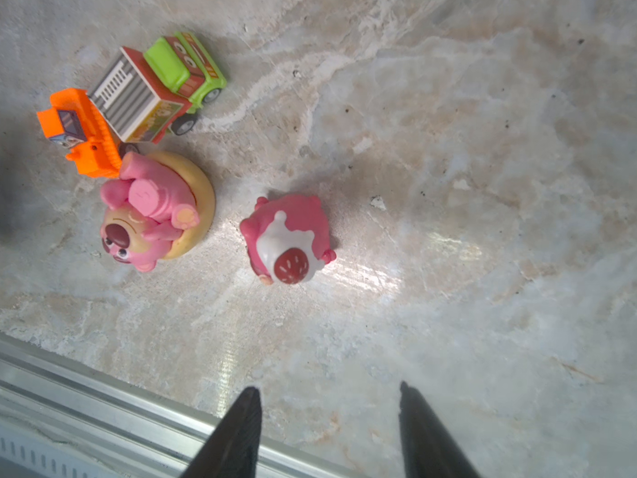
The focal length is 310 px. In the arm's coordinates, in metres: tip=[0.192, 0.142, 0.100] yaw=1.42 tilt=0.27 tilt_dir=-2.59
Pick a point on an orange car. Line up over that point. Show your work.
Orange car: at (72, 122)
Where the gripper would land: (354, 279)
Error right in the image: about -0.141 m
Error up in the image: about 0.083 m
Image right, in the arm's axes = (cos(yaw), sin(yaw)) = (cos(1.42), sin(1.42)) = (0.150, 0.989)
Image up, in the arm's axes = (-sin(yaw), cos(yaw)) = (-0.989, 0.150)
Move = error right * image right + error up * image up = -0.141 * (0.150, 0.989) + 0.083 * (-0.989, 0.150) = (-0.103, -0.127) m
Goal = tip + move = (0.192, 0.142) + (-0.103, -0.127) = (0.089, 0.015) m
Length of the move = sqrt((-0.103)^2 + (-0.127)^2) = 0.164 m
Lined up before moving (within 0.02 m)? 0.164 >= 0.02, so no
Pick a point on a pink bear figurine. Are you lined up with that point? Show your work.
Pink bear figurine: at (151, 211)
Where the gripper would land: (354, 279)
Error right in the image: about -0.100 m
Error up in the image: about 0.041 m
Image right, in the arm's axes = (cos(yaw), sin(yaw)) = (cos(1.42), sin(1.42)) = (0.150, 0.989)
Image up, in the arm's axes = (-sin(yaw), cos(yaw)) = (-0.989, 0.150)
Move = error right * image right + error up * image up = -0.100 * (0.150, 0.989) + 0.041 * (-0.989, 0.150) = (-0.056, -0.093) m
Goal = tip + move = (0.192, 0.142) + (-0.056, -0.093) = (0.136, 0.049) m
Length of the move = sqrt((-0.056)^2 + (-0.093)^2) = 0.109 m
Lined up (within 0.02 m)? 0.109 >= 0.02, so no
